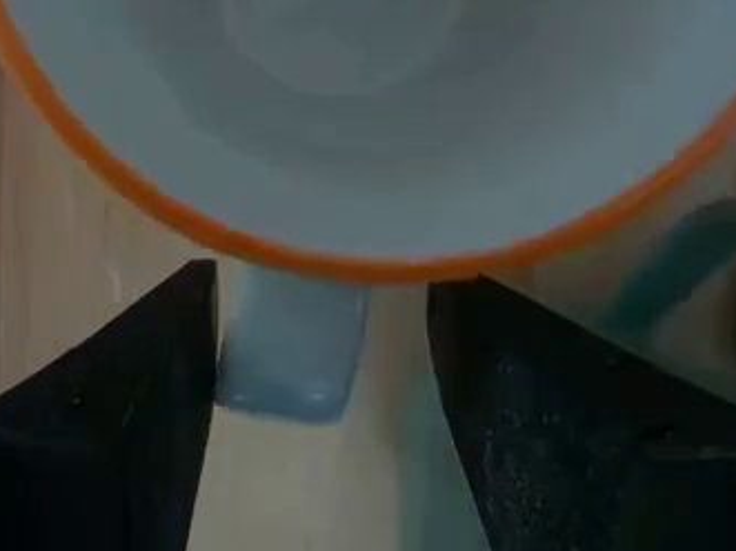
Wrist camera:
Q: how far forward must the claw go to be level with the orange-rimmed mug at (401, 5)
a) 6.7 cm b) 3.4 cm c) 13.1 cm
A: b
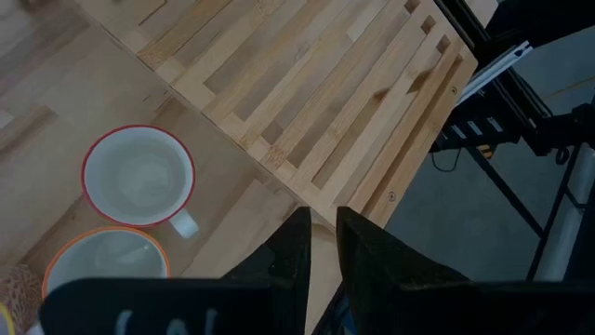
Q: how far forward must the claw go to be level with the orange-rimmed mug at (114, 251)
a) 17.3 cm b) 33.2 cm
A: a
